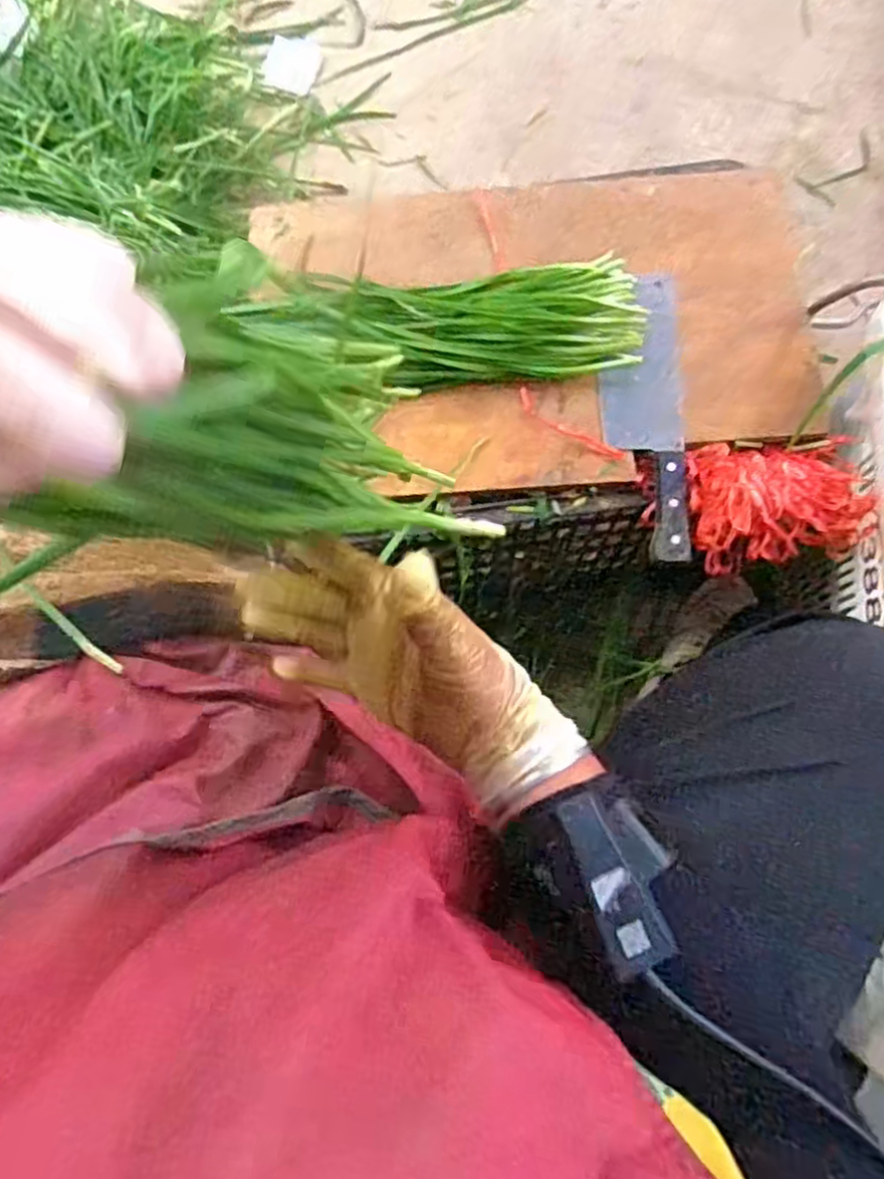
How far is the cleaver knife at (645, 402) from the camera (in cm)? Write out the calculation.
Opposite edges: (639, 277), (656, 563)
Actual span across the line of sight: about 25.1 cm
Span in the image = sqrt((656 - 639)^2 + (563 - 277)^2) = 287 px
Focal length: about 740 px
Depth = focal length * actual span / span in the image = 740 * 25.1 / 287 = 64.7 cm
